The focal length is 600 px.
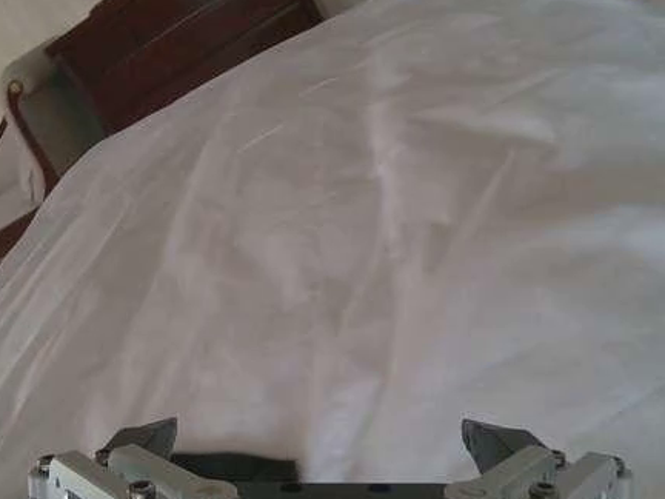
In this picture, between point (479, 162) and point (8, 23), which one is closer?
point (479, 162)

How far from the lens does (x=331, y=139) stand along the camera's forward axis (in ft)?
2.246

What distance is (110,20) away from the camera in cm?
268.0

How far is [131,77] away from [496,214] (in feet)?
8.922

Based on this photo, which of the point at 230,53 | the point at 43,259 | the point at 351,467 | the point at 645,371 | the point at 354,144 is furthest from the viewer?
the point at 230,53

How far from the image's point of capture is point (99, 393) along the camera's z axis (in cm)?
50.1

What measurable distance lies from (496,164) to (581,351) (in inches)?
7.70

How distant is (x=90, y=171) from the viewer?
1.241 m

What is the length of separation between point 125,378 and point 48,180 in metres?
2.546

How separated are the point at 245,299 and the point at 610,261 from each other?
0.922ft

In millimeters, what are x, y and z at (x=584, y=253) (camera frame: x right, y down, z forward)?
(142, 3, 351)

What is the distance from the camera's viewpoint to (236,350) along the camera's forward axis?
45.3cm

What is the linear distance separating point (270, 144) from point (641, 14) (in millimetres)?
418

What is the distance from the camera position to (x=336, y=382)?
37.8 centimetres

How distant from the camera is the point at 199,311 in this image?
0.527 m

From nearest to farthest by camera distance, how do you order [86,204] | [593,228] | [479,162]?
[593,228], [479,162], [86,204]

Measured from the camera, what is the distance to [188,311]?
0.537 metres

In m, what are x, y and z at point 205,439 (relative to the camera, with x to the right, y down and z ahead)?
(-0.085, 0.127, 0.391)

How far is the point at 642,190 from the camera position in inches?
14.54

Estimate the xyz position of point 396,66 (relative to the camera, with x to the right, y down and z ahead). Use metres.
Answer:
(0.076, -0.220, 0.754)

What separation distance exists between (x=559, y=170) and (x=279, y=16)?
2.491m

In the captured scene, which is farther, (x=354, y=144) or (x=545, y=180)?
(x=354, y=144)

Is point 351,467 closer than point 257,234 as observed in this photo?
Yes
